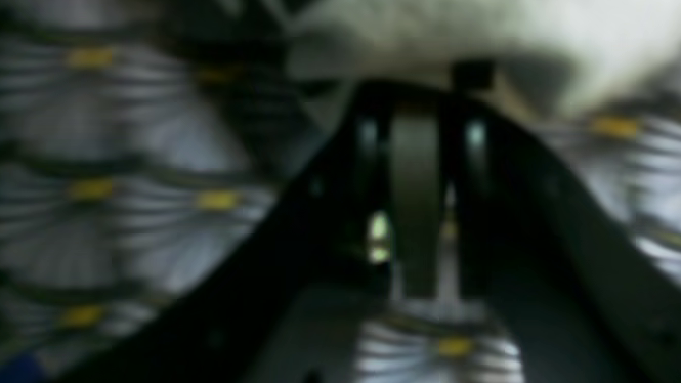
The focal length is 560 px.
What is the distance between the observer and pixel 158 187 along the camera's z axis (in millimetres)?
132

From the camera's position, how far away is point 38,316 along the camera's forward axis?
0.477 feet

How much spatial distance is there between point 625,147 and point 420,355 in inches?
2.43

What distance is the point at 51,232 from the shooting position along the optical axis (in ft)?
0.459

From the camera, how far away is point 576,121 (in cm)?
10.6

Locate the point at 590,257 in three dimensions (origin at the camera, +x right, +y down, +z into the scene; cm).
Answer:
(3.0, 0.8, 6.4)

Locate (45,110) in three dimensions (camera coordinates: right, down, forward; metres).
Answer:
(-0.062, -0.018, 0.133)

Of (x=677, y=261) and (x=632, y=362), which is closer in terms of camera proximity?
(x=632, y=362)

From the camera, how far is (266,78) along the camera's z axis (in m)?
0.122

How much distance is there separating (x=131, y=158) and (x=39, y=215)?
0.026 metres

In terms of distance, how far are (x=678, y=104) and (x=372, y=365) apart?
84mm

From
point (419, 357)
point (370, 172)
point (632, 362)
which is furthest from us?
point (419, 357)

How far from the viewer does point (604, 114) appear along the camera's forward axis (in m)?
0.104

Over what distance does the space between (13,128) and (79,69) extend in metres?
0.021

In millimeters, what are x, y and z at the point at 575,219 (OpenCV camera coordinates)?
(31, 4, 70)

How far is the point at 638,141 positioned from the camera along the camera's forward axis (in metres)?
0.104

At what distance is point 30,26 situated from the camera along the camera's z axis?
129mm

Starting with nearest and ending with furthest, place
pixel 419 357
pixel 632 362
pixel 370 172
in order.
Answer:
pixel 632 362, pixel 370 172, pixel 419 357

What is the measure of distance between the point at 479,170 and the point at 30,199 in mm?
104

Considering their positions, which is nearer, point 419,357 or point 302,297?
point 302,297

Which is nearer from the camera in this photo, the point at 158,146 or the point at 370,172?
the point at 370,172

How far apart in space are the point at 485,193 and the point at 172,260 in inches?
3.05

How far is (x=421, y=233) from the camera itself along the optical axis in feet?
0.317
